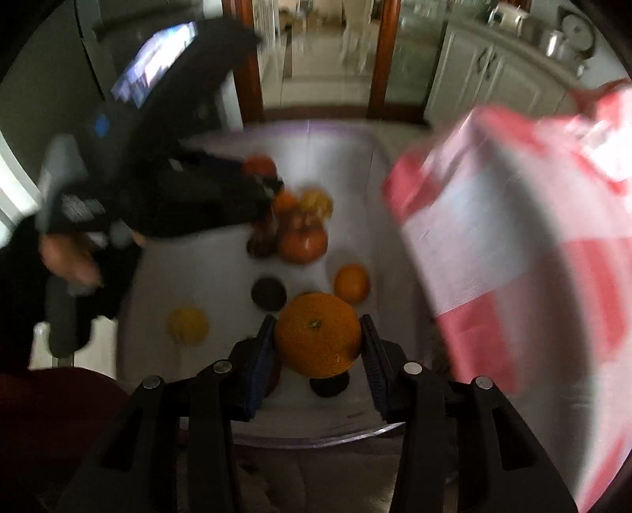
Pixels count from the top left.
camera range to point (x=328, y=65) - 172.2 cm
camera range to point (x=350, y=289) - 26.1 cm
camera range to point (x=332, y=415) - 20.3 cm
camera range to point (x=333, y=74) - 162.7 cm
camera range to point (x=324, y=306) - 10.7 cm
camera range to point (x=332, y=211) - 31.9 cm
